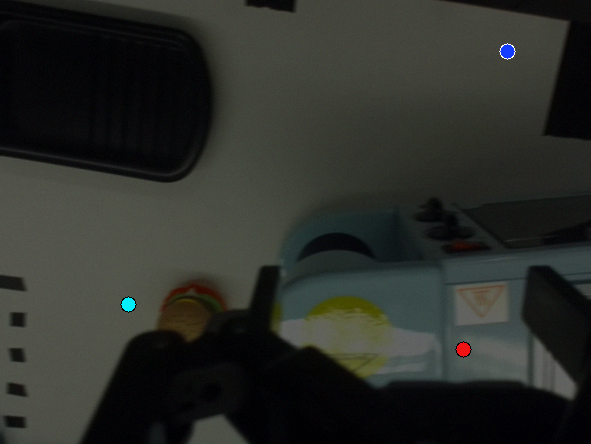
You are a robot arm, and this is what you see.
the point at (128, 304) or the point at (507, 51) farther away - the point at (128, 304)
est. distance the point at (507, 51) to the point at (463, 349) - 12.3in
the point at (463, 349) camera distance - 12.3in
